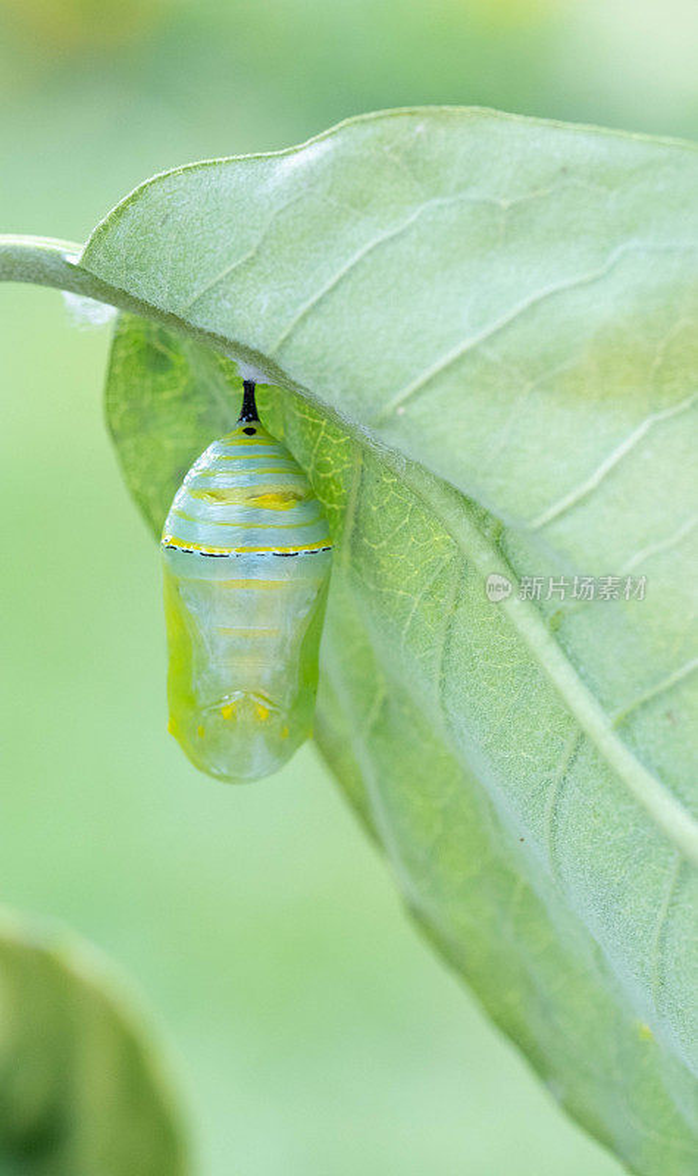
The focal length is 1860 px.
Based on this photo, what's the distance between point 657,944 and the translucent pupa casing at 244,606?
roughly 42 mm
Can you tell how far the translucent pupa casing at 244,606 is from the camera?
roughly 132 mm
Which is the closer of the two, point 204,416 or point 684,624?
point 684,624
